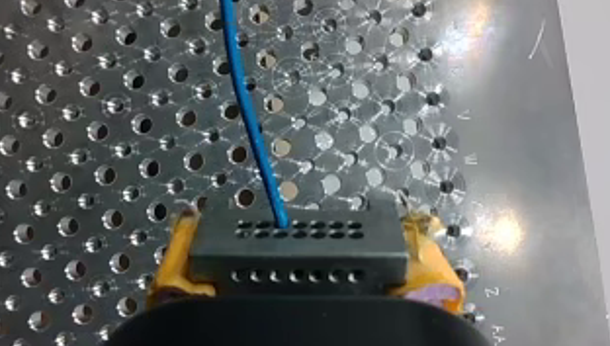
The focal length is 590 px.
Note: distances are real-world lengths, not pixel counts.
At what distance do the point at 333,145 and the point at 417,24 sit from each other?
0.234ft

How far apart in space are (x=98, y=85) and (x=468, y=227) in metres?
0.187

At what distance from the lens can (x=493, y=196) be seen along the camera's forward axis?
0.284 m

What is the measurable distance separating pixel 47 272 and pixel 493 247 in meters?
0.210

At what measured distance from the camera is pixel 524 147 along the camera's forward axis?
0.286m

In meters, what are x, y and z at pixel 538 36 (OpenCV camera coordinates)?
(0.113, -0.066, 0.291)

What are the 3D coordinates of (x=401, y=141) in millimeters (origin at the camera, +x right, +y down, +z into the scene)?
(47, -15, 286)

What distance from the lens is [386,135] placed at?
28.5 cm

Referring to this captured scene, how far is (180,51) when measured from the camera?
0.900ft

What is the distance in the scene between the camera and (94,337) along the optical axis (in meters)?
0.268

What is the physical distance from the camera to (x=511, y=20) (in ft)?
0.957

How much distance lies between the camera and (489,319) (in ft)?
0.912

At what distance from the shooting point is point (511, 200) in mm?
284

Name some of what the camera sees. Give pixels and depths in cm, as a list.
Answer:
- tabletop (32, 155): 27.3 cm

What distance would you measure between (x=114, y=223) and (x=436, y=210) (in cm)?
15.2
